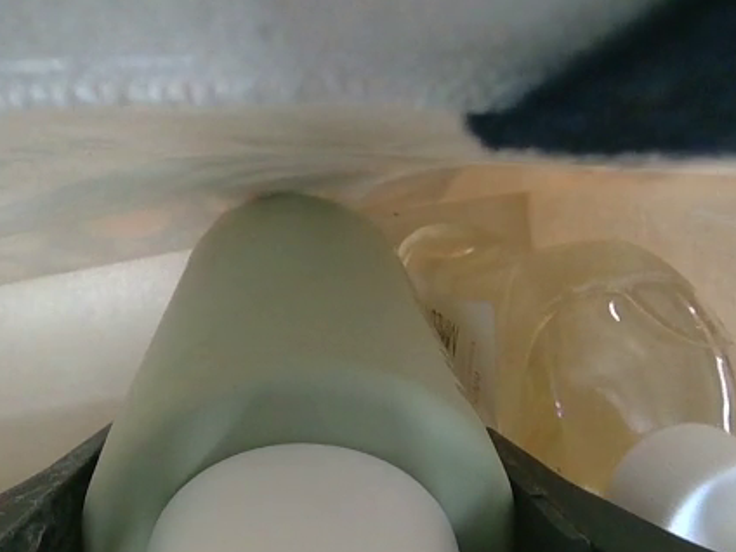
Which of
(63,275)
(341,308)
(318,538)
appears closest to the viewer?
(318,538)

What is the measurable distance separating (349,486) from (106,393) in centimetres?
20.9

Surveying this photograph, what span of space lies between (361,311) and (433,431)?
2.9 cm

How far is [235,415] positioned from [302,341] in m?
0.016

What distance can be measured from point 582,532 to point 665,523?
3.9 centimetres

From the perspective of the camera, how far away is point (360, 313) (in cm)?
11.7

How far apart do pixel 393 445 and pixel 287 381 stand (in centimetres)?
1.8

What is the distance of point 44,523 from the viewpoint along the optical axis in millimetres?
84

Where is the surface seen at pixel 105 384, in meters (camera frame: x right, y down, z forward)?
(-0.106, 0.043, 0.264)

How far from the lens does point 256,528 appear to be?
0.076 meters

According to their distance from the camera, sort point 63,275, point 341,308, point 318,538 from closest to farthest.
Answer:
point 318,538 < point 341,308 < point 63,275

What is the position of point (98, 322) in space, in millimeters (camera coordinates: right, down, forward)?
(-106, 18, 262)

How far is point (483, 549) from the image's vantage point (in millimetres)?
100

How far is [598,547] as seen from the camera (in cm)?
7.8

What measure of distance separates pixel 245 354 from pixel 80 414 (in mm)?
197

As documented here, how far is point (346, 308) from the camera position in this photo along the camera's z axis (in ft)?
0.383

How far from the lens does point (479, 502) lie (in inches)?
3.88

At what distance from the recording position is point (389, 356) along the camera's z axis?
4.09 inches

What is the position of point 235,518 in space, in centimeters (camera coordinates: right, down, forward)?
(-1.6, 2.9, 7.9)

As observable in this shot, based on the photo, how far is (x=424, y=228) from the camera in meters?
0.267

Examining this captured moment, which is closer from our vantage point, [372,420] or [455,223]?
[372,420]

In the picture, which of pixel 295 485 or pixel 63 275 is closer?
pixel 295 485

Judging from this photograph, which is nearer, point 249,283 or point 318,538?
point 318,538
